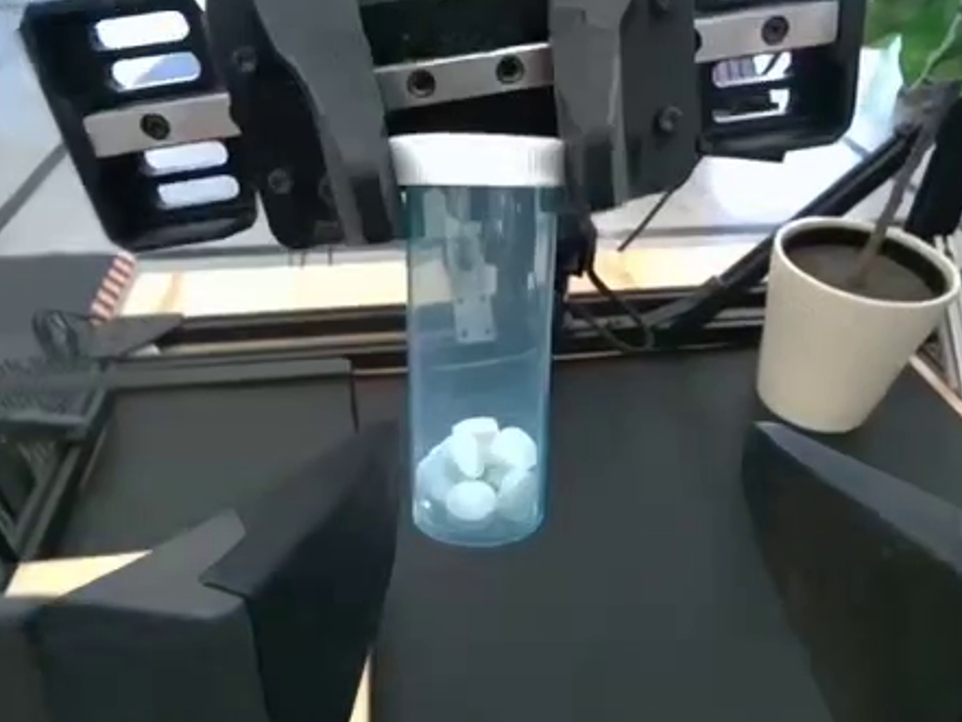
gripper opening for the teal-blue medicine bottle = 2.2 cm
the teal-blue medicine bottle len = 6.2 cm
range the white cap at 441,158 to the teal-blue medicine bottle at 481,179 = 0.6 cm
